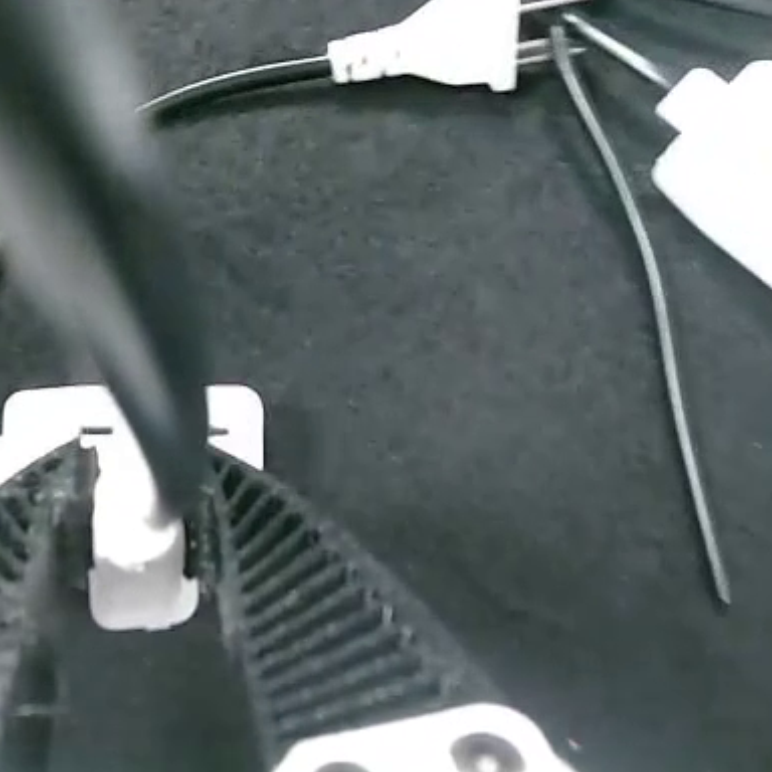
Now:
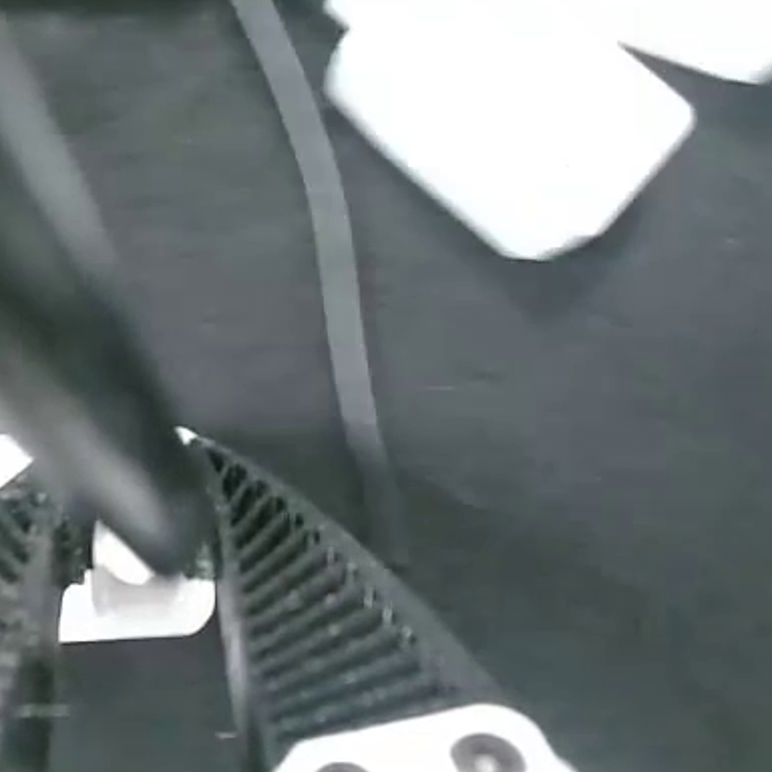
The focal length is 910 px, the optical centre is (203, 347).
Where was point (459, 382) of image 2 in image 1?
out of view
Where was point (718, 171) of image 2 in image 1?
out of view
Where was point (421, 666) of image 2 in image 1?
on the gripper
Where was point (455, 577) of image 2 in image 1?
out of view
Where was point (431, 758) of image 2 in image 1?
on the gripper
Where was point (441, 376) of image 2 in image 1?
[757, 434]
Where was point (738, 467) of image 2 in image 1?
out of view
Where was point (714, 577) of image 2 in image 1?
out of view
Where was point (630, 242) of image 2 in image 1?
out of view
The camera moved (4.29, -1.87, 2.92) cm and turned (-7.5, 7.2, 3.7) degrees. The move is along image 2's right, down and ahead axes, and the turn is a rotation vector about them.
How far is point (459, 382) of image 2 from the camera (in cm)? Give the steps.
Same point in image 1: out of view, so can't triangulate
Depth ≈ 16.2 cm
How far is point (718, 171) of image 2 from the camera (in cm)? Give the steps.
Same point in image 1: out of view, so can't triangulate
Depth ≈ 16.8 cm
